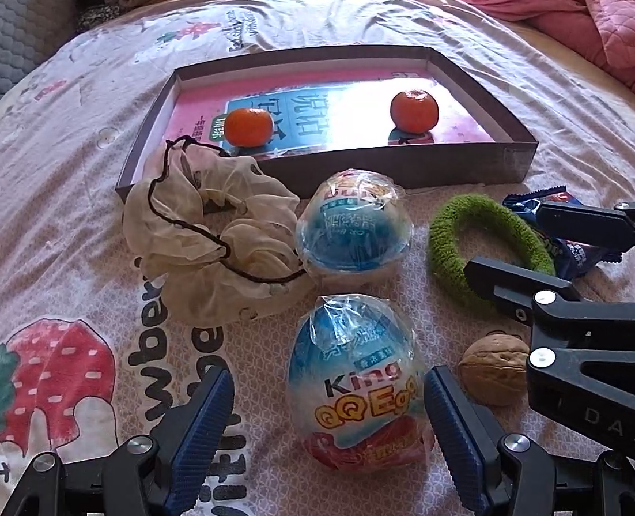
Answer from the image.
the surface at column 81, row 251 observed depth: 21.4 cm.
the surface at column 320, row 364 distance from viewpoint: 11.5 cm.
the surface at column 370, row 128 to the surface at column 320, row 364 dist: 22.7 cm.
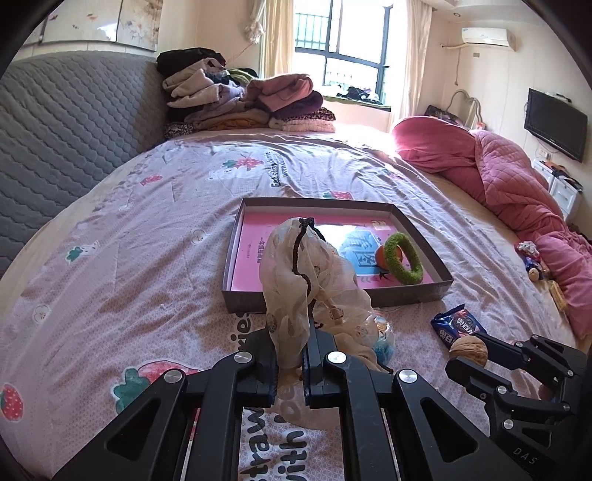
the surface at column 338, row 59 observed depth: 246.4 cm.
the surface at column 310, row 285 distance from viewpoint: 11.1 cm.
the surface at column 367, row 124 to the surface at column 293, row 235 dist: 318.5 cm.
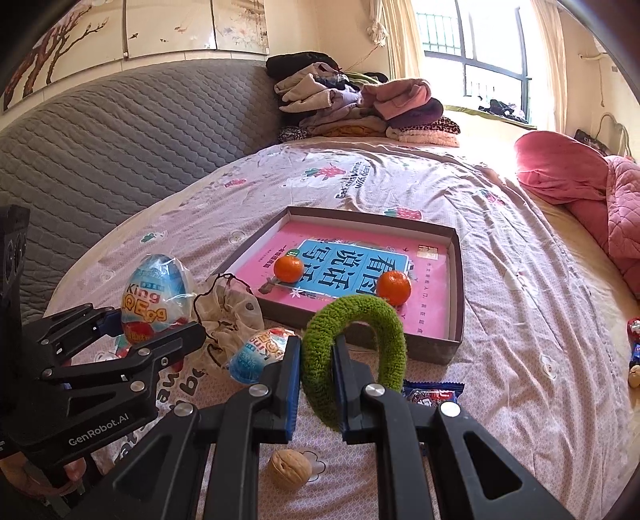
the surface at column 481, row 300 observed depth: 26.5 cm.
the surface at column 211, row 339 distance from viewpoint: 22.0 cm.
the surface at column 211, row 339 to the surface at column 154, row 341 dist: 11.1 cm.
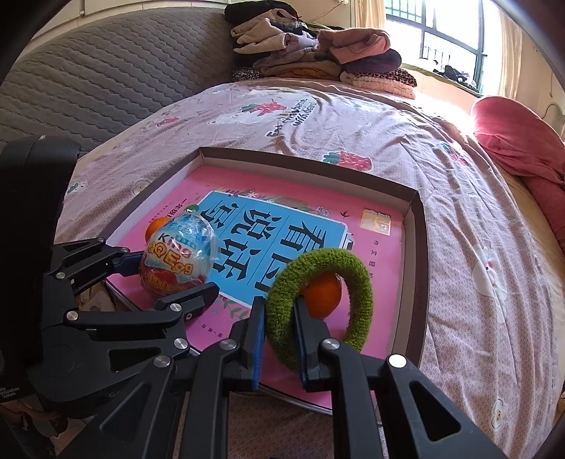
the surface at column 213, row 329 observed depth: 14.8 cm.
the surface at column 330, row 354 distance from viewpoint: 7.4 cm.
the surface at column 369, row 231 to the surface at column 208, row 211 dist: 17.5 cm.
